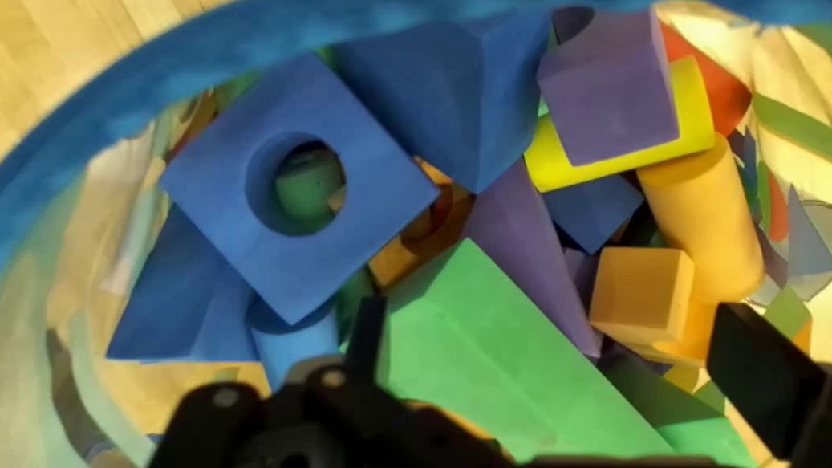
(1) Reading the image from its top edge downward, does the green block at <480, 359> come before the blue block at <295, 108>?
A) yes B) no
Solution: B
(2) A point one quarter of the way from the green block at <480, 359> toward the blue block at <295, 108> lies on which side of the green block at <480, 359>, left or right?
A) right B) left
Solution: B
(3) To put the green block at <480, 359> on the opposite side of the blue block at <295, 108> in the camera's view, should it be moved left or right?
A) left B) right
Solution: A
